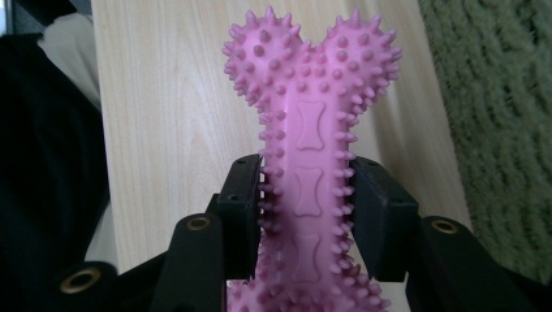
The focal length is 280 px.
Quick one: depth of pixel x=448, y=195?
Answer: Its depth is about 17 centimeters.
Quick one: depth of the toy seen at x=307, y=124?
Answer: Its depth is about 8 centimeters.
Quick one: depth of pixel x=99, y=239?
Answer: Its depth is about 29 centimeters.
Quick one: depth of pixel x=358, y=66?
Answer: Its depth is about 8 centimeters.
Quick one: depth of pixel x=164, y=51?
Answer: Its depth is about 21 centimeters.
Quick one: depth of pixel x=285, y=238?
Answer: Its depth is about 8 centimeters.
